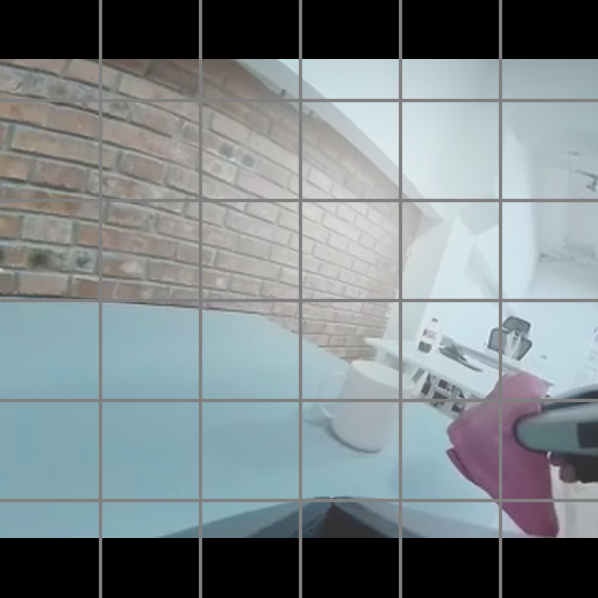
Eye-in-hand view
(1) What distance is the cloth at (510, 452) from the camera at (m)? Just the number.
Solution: 0.163
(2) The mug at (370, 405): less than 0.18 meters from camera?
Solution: no
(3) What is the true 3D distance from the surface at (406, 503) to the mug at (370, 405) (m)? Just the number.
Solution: 0.109
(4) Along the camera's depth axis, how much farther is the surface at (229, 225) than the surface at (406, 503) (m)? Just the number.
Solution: 0.569
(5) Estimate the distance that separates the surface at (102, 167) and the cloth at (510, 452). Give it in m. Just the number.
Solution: 0.806
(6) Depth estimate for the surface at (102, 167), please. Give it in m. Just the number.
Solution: 0.544
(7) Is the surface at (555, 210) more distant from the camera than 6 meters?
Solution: no
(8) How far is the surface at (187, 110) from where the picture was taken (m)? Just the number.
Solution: 0.629
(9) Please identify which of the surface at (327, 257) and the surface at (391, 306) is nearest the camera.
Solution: surface at (327, 257)
